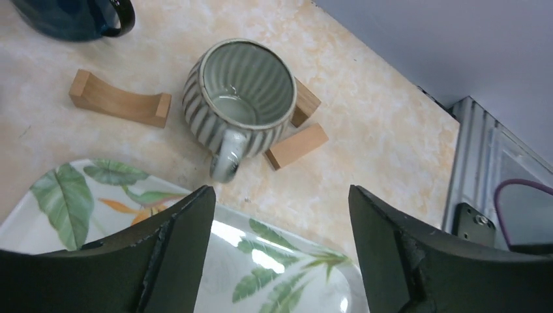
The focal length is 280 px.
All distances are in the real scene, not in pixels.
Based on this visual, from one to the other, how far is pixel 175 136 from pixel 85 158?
7.6 centimetres

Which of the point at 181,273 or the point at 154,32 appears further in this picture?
the point at 154,32

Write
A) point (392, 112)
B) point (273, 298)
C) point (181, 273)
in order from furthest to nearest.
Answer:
1. point (392, 112)
2. point (273, 298)
3. point (181, 273)

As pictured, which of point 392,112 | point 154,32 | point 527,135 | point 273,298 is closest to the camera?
point 273,298

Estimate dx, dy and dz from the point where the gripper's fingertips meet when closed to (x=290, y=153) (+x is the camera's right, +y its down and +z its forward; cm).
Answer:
(1.0, -2.3, 15.5)

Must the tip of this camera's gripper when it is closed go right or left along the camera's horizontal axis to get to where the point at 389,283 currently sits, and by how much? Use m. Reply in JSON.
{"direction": "right", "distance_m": 0.036}

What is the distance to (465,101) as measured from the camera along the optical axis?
0.50 meters

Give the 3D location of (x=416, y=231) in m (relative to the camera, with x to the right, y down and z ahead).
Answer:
(0.041, 0.023, 0.085)

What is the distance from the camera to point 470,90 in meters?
0.49

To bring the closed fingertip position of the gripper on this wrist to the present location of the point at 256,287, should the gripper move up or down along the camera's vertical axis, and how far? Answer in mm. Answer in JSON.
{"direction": "down", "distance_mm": 98}

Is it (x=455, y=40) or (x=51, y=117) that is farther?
(x=455, y=40)

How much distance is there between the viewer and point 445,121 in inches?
17.88

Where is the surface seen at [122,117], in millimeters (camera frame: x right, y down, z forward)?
(-144, -35, 255)

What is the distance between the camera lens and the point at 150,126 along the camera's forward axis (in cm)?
26.5

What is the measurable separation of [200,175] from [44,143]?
0.417 feet

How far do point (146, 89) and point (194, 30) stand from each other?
95 mm

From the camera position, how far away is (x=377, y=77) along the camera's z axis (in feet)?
1.39

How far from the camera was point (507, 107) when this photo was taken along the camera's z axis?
0.49 m

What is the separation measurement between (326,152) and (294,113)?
0.207 feet

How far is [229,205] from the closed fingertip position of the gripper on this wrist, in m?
0.14

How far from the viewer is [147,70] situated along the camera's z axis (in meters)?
0.28

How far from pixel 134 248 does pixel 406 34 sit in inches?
19.88

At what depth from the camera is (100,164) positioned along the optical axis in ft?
0.73

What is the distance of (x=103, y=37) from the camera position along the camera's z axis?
27.5 centimetres

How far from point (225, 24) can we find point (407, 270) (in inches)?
13.39

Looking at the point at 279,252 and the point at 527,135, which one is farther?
the point at 527,135

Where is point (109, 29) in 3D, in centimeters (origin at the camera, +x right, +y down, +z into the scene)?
(-15.6, -11.5, 25.4)
